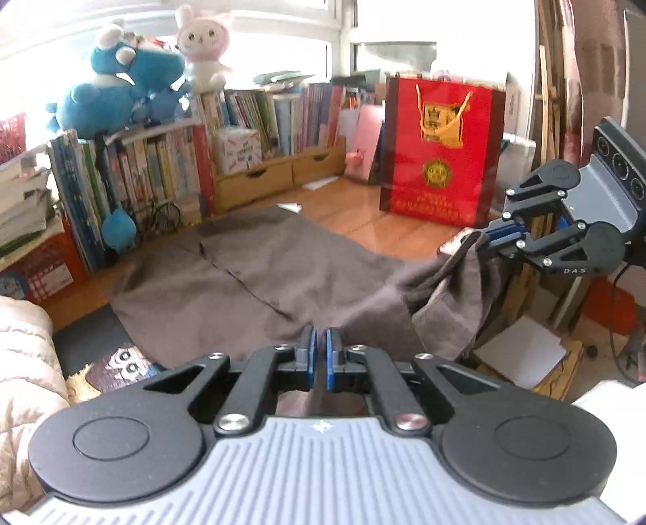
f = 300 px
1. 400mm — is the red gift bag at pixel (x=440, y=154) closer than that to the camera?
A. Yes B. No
B.
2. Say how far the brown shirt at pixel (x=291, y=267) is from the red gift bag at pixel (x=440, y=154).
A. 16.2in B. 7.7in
A.
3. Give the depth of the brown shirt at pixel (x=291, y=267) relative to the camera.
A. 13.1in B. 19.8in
B.
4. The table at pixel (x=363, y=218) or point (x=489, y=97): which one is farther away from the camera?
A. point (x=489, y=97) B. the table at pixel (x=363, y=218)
B.
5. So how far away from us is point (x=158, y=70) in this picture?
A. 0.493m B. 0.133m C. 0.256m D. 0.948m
A.
